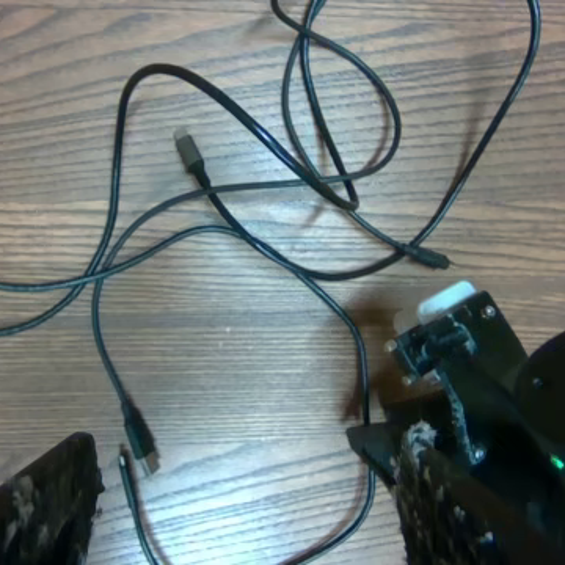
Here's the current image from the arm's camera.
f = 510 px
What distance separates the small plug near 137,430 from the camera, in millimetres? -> 332 millimetres
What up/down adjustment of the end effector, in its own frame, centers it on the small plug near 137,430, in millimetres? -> Down by 160 millimetres
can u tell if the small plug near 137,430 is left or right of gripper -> Left
